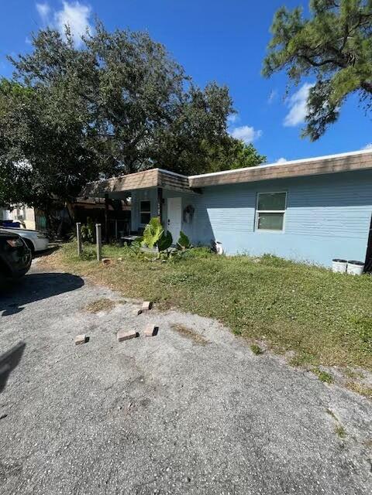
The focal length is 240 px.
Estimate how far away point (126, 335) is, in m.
3.168
